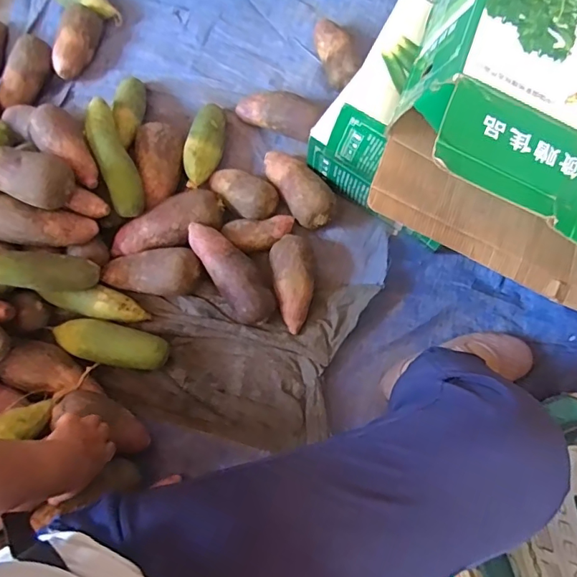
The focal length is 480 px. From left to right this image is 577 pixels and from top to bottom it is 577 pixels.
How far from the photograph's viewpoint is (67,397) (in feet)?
2.294

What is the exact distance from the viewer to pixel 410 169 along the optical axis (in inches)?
22.51

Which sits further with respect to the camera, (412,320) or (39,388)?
(412,320)

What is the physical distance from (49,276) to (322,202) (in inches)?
17.40

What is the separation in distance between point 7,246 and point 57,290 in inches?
4.24

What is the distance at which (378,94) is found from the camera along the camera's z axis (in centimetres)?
62.3

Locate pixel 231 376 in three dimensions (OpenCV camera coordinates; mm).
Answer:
(-93, 144, 778)

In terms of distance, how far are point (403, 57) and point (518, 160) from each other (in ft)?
0.832

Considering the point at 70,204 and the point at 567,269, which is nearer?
the point at 567,269

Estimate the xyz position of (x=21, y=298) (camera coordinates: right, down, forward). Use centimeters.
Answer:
(-43.3, 1.6, 77.4)

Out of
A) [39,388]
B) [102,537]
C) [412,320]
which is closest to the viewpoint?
[102,537]

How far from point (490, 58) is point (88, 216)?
613mm

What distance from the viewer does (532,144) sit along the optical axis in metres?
0.450

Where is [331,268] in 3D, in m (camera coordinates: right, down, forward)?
(0.075, -0.035, 0.828)

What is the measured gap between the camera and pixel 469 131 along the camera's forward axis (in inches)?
17.32

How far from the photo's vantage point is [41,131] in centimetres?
76.4

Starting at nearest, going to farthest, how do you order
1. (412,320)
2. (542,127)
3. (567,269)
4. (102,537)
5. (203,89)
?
(102,537) → (542,127) → (567,269) → (412,320) → (203,89)

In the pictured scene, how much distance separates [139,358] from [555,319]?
676 millimetres

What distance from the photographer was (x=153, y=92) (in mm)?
949

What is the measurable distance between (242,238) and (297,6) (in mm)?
536

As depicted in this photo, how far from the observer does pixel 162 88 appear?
0.953 meters

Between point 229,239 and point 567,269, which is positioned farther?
point 229,239

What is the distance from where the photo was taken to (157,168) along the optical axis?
32.27 inches
